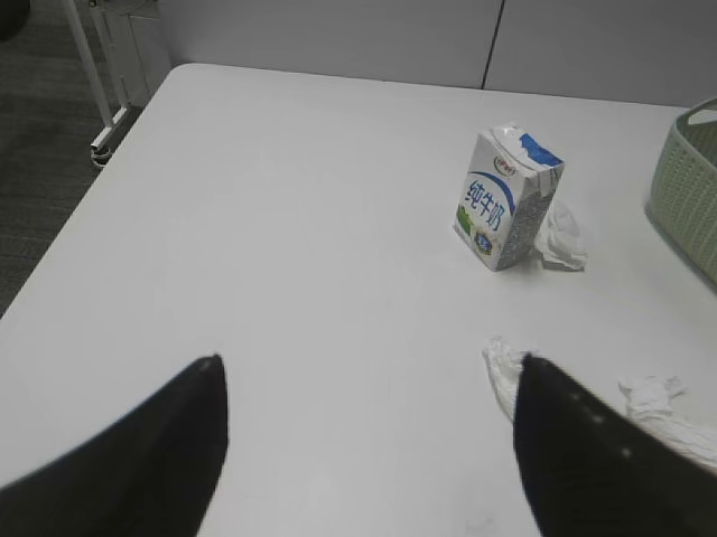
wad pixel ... (502, 369)
